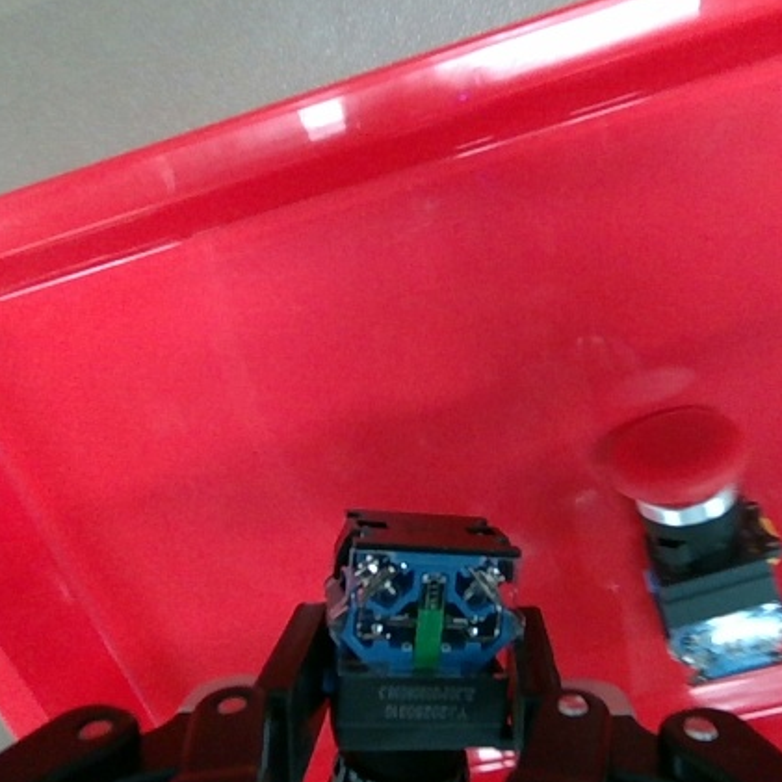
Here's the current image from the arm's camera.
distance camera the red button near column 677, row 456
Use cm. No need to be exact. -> 22 cm.
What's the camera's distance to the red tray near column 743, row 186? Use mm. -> 196 mm.
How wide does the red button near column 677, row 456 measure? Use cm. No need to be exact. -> 3 cm.
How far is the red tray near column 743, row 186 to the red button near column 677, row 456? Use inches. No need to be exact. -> 3 in.
